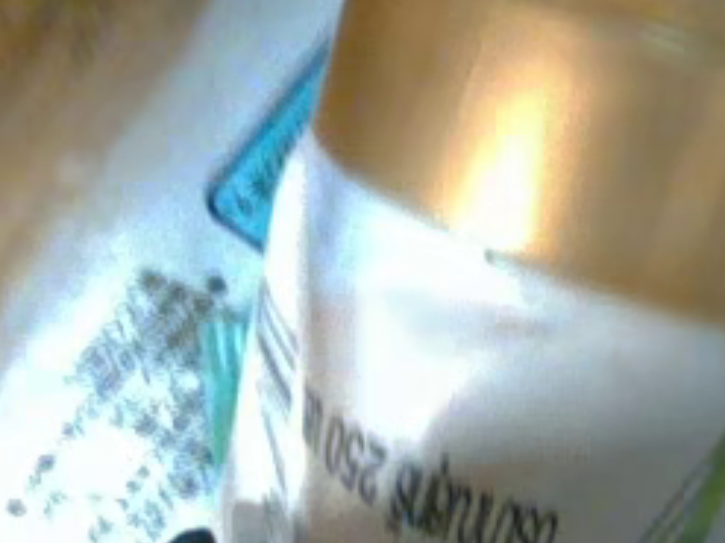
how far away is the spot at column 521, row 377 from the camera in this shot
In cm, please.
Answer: It's about 6.9 centimetres away.
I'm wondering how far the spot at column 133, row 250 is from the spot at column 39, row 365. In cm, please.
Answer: About 1.8 centimetres apart.
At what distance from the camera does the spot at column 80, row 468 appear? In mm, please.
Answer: Close to 121 millimetres.
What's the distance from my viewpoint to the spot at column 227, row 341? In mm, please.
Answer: About 113 millimetres.
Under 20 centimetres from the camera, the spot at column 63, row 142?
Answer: Yes
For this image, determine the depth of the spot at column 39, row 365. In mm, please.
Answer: The depth is 117 millimetres.
